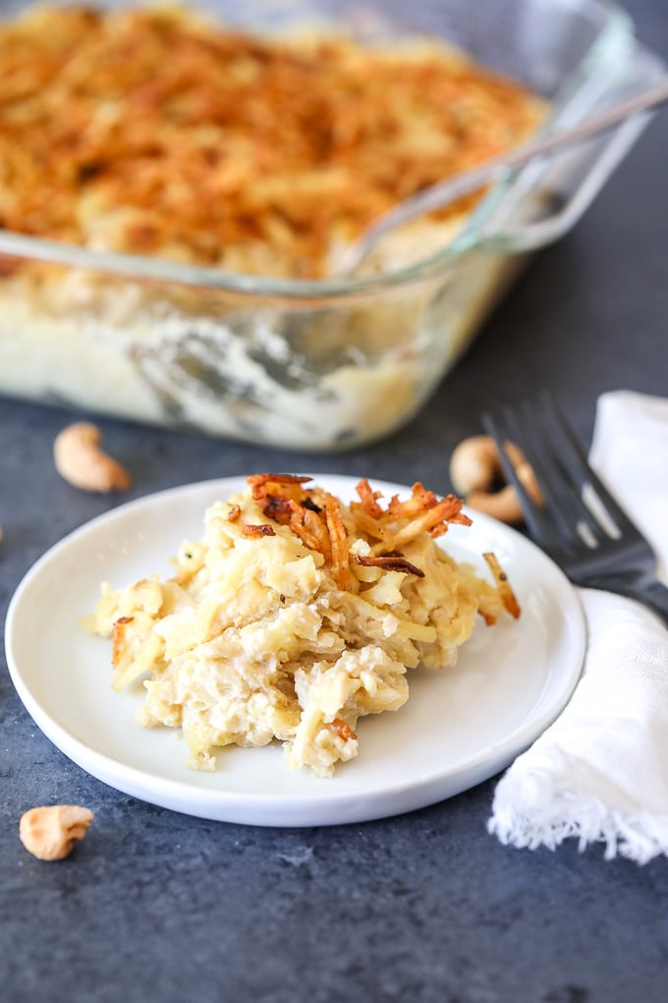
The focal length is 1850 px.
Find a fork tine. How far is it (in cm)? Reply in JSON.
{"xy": [585, 467], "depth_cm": 53.9}
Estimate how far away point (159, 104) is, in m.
0.722
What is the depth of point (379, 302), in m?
0.543
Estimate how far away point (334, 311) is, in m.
0.540
